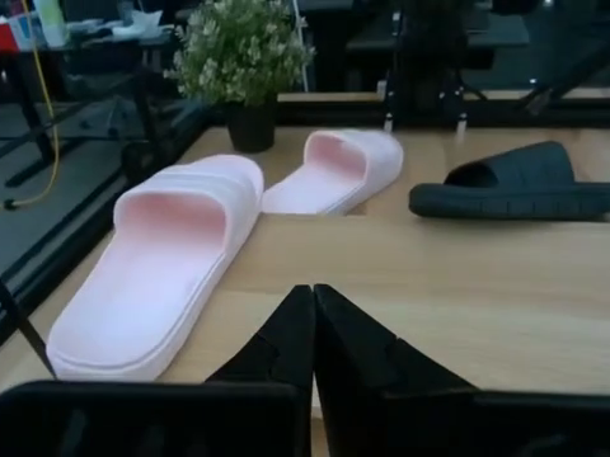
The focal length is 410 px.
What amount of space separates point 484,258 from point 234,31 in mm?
387

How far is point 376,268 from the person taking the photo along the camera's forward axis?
33.2 centimetres

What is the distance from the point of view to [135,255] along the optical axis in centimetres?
29.6

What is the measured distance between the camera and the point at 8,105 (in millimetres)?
3619

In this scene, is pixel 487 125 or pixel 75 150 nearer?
pixel 487 125

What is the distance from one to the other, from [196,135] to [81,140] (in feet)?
10.05

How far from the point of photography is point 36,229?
2152mm

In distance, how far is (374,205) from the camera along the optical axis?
49.4cm

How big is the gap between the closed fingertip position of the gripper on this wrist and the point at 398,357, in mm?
44

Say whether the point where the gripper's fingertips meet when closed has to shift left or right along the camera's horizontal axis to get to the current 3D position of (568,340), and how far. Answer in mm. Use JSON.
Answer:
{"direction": "right", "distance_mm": 164}

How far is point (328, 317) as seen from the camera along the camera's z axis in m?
0.08

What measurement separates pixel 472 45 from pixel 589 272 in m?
0.69

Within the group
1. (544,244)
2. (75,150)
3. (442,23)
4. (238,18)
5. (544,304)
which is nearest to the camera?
(544,304)

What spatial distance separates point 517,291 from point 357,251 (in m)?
0.12

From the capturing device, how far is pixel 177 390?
3.4 cm

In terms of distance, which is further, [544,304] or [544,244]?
[544,244]

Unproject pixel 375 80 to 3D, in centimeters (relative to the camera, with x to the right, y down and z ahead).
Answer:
(15.9, -34.0, 96.6)

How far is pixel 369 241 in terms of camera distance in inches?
14.14

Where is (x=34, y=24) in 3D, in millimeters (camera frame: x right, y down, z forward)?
(-1408, -1065, 2022)

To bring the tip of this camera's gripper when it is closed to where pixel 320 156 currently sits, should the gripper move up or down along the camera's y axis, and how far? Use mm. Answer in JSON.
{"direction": "up", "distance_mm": 109}

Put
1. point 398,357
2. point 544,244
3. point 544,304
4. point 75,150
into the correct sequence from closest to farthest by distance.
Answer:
point 398,357 → point 544,304 → point 544,244 → point 75,150

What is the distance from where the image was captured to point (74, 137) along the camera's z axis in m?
3.27

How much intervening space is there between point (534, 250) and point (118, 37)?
2131mm

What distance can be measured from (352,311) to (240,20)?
0.50 metres

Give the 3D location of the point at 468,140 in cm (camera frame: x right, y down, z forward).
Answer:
(23.9, -13.0, 62.9)

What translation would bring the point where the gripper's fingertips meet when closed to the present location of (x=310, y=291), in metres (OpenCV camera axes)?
(0.001, -0.005, -0.008)

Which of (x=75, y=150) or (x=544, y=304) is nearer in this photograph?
(x=544, y=304)
